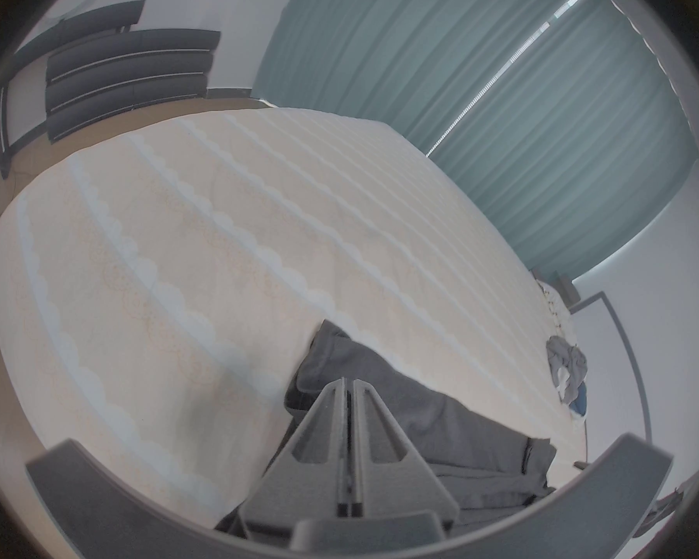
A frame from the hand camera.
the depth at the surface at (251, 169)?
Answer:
Its depth is about 22 cm.
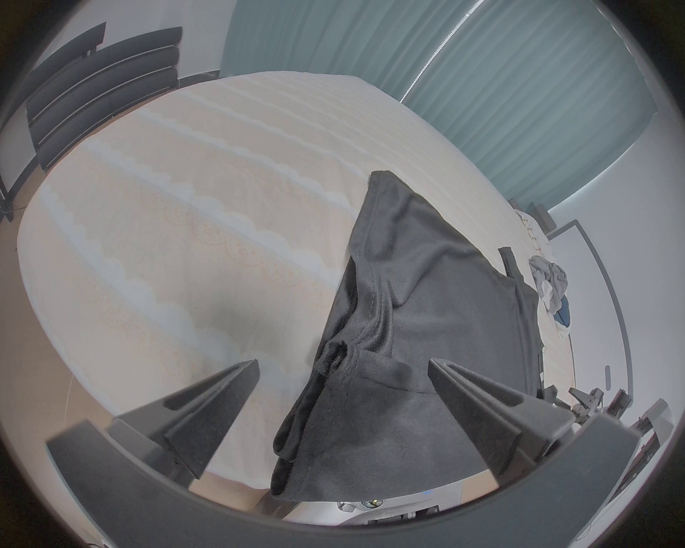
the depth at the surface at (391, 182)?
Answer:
Its depth is about 22 cm.
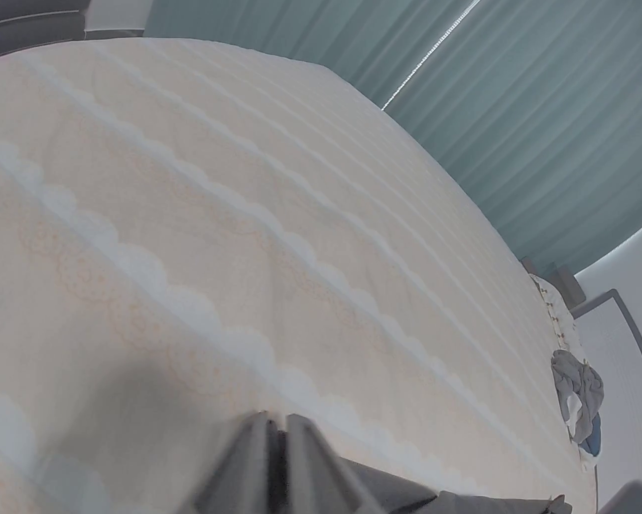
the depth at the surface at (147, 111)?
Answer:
Its depth is about 16 cm.
